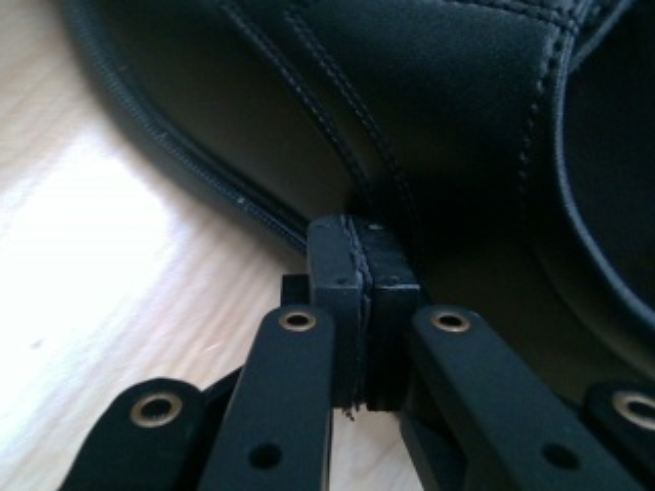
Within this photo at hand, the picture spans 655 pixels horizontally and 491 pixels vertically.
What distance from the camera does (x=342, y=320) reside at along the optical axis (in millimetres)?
82

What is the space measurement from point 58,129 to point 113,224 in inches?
1.35

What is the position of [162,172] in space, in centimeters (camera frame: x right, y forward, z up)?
(-5.2, 13.7, 2.3)

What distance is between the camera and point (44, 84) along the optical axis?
0.131 metres

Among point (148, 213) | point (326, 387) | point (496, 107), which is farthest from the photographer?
point (148, 213)

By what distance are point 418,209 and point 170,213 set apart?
0.077 metres

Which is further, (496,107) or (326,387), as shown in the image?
(496,107)

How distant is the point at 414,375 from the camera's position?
80 millimetres

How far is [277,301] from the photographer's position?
0.139 metres

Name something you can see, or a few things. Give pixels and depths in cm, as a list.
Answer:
- shoe [482,123]: 8.6 cm

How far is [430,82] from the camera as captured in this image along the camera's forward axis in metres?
0.087

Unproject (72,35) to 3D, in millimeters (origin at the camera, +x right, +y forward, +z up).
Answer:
(-84, 140, 69)

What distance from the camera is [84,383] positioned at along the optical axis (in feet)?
0.362

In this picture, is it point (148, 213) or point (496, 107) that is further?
point (148, 213)

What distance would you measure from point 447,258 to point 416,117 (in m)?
0.033

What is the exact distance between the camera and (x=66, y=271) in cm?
11.7

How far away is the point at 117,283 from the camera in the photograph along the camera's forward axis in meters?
0.121

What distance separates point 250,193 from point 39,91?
7.2 cm
